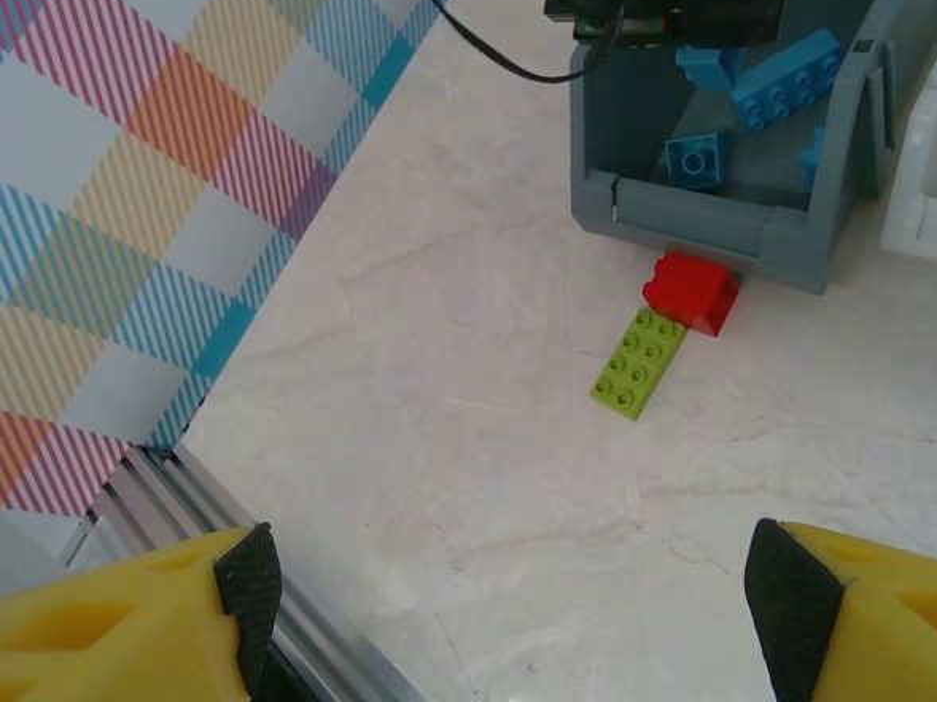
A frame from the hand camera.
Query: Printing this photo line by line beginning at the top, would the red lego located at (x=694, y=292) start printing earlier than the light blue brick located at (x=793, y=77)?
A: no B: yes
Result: A
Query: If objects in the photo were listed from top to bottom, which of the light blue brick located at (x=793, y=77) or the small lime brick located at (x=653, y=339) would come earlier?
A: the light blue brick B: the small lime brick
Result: A
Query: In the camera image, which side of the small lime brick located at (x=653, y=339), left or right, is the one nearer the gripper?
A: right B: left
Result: B
